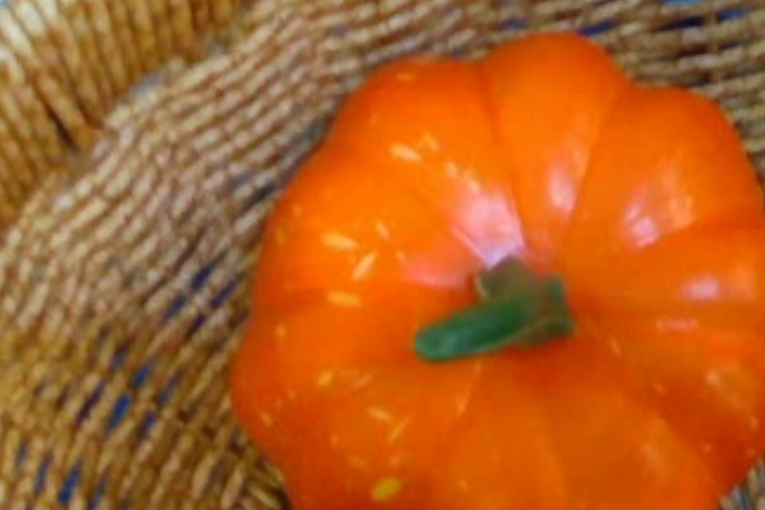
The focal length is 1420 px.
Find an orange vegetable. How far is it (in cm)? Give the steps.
Position in the image: (532, 298)
Edges: (276, 205), (764, 449)
Apparent span = √((764 − 276)² + (449 − 205)²) = 546 px
Real span ≈ 7.3 cm
Distance from the camera = focal length × real span / apparent span = 1420 × 7.3 / 546 = 19.0 cm
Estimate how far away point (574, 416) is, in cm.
18.3
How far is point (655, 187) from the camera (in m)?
0.188
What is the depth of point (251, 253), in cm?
22.9
